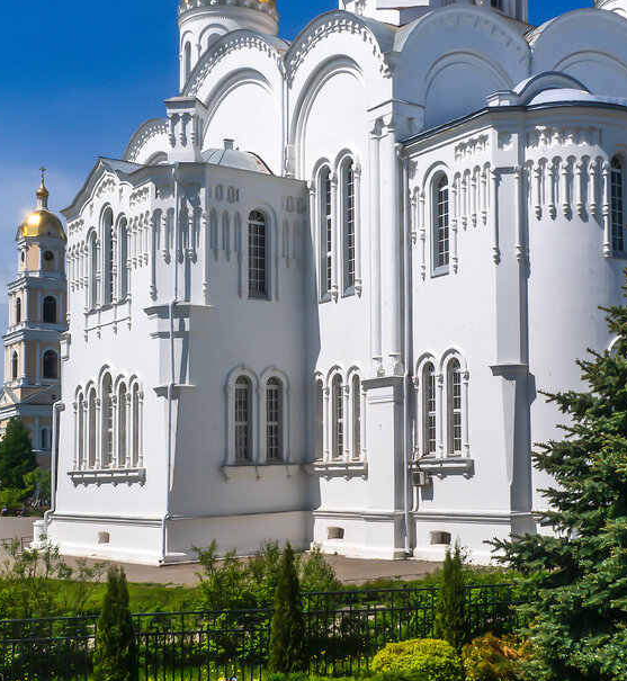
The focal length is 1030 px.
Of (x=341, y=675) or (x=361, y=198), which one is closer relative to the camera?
(x=341, y=675)

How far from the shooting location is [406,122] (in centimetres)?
2271

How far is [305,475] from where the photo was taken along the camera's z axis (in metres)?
25.0

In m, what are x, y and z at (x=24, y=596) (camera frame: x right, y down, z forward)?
(-3.89, 3.43, 14.07)

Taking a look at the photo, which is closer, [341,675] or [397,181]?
[341,675]

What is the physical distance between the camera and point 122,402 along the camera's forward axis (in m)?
26.1

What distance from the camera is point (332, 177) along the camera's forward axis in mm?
24676

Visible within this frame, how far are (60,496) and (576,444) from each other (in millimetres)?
20692

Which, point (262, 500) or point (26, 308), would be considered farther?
point (26, 308)

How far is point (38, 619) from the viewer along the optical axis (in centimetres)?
1157

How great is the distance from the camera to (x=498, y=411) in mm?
20177

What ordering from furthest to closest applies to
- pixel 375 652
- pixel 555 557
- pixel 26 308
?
1. pixel 26 308
2. pixel 375 652
3. pixel 555 557

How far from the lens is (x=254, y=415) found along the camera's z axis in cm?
2457

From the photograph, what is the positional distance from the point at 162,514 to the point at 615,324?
48.1 feet

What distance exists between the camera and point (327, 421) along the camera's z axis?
24.5 m

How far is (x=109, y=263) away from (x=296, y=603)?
1680cm

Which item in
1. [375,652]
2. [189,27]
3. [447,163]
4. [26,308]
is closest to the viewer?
[375,652]

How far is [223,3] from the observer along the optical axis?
33.0 meters

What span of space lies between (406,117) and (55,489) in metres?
14.3

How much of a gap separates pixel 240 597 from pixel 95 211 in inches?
633

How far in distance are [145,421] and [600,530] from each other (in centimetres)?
1582

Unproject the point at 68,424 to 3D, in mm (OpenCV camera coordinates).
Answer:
(-6748, 2301, 28506)

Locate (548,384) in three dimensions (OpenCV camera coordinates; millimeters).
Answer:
(4526, 830, 20035)
